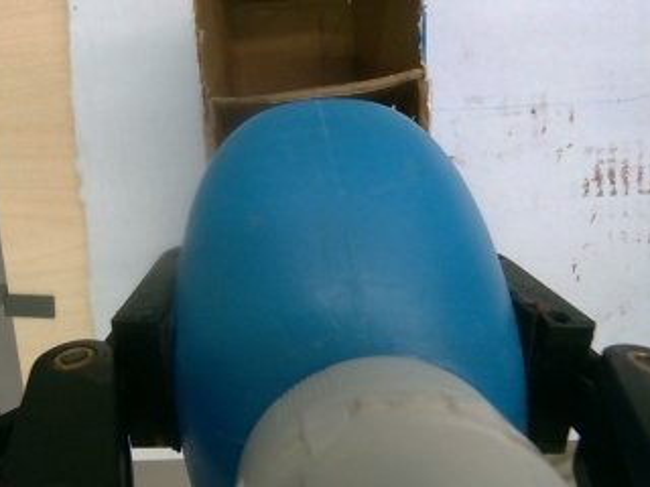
Quick one: depth of pixel (301, 203) in mm? Roughly is fine. 74
Guess how far pixel (104, 216) is from the lens. Measure in mm. Roughly is fine. 362
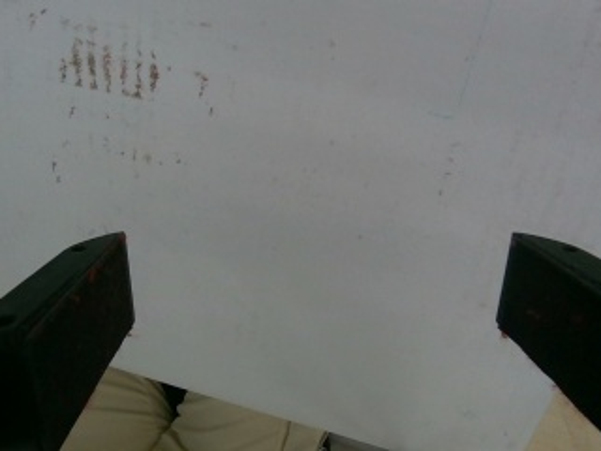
Quick one: depth of pixel (130, 124) in mm? Roughly is fine. 287
Guess how far pixel (220, 132) is from the lens. Measure in mm. Roughly is fine. 281
